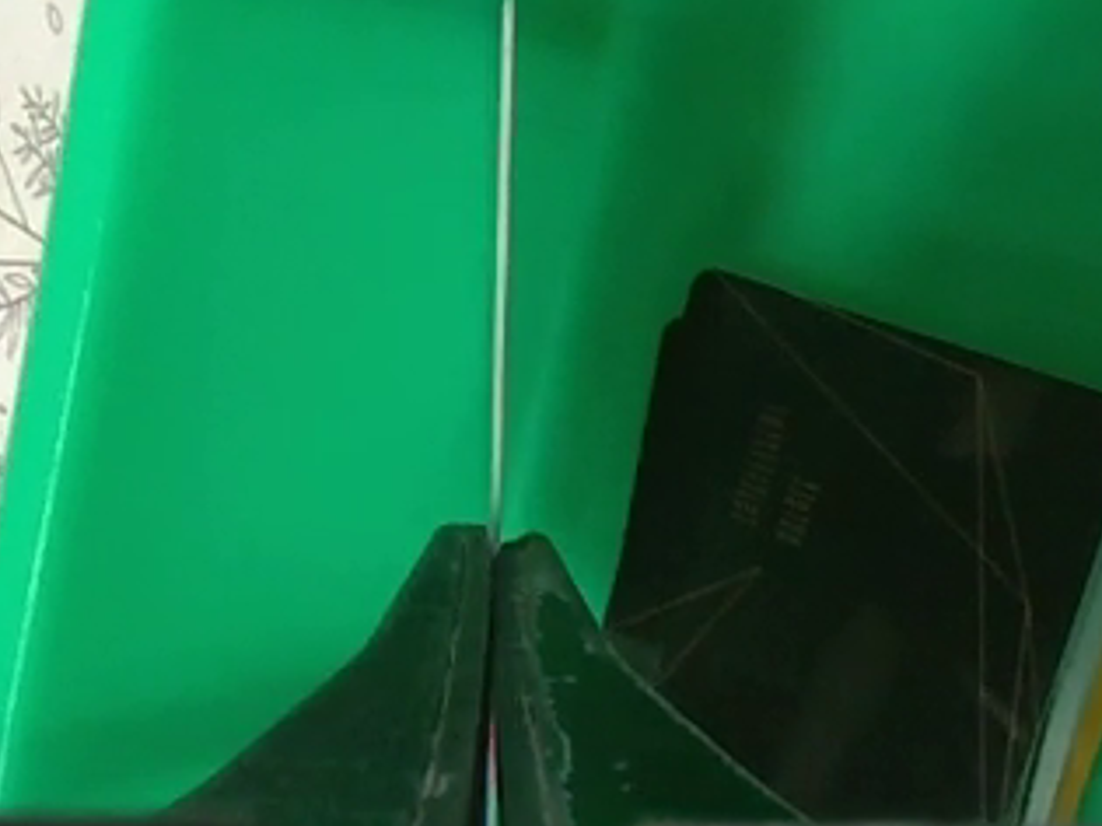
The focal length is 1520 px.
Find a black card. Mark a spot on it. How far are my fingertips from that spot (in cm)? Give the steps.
Where the fingertips would meet: at (496, 564), depth ≈ 14.9 cm
Black card: at (876, 474), depth ≈ 16.9 cm
Forward = object depth − fingertip depth = 16.9 − 14.9 = 2.0 cm
Right of the fingertips ≈ 4.2 cm
Down from the fingertips ≈ -0.8 cm
Straight-line distance = √(forward² + right² + down²) = √(2.0² + 4.2² + (-0.8)²) = 4.7 cm
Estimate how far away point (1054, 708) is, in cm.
15.9
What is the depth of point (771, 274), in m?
0.183
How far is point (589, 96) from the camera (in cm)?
19.0
